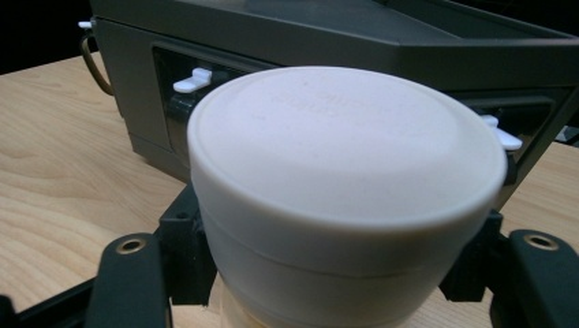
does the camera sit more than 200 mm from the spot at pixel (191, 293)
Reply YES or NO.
NO
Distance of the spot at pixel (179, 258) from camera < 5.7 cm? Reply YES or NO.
NO
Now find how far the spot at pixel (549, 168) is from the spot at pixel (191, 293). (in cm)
37.0
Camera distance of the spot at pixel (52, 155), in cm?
25.0
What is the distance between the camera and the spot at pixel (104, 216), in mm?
201
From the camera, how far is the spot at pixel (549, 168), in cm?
30.1
